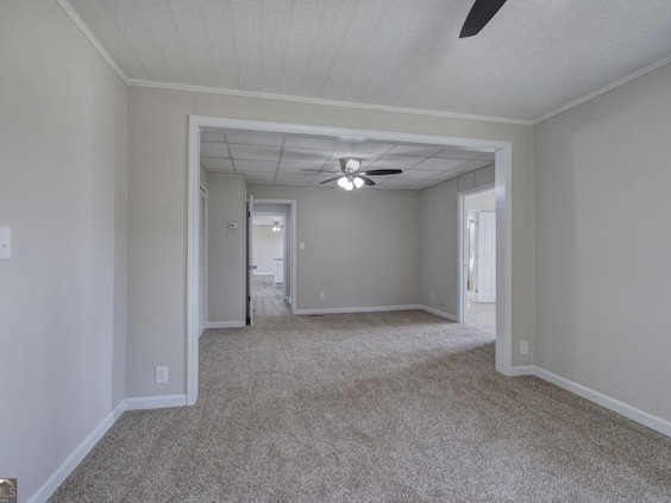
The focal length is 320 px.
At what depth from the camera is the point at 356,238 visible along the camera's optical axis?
6321 millimetres

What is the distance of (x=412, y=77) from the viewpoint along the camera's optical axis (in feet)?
7.92

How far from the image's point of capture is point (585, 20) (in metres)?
1.81

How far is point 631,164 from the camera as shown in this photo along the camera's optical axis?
244cm

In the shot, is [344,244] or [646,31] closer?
[646,31]

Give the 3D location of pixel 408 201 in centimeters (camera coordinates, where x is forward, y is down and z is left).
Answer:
(657, -102, -148)

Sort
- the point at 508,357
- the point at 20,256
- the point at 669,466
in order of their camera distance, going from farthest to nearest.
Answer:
the point at 508,357 > the point at 669,466 > the point at 20,256

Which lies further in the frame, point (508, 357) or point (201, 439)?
point (508, 357)

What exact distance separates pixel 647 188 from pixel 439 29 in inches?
73.8

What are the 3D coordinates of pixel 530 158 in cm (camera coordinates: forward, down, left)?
(326, -93, -194)

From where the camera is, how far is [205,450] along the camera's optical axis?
1.93 meters

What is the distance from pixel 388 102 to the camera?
283 centimetres

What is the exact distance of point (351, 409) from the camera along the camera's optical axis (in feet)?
8.11

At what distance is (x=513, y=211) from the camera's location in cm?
320

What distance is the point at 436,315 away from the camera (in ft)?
19.7

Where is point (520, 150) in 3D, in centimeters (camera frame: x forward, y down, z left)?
(324, -101, -183)

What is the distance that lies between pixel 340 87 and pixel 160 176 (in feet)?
5.20

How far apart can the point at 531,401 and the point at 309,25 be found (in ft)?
10.5

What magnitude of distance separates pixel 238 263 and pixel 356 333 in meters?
2.14

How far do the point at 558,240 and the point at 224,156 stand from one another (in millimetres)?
3801

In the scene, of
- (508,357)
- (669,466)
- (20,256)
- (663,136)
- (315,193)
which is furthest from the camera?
(315,193)

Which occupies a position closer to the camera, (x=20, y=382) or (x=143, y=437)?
(x=20, y=382)

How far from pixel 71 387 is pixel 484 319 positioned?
5.86m
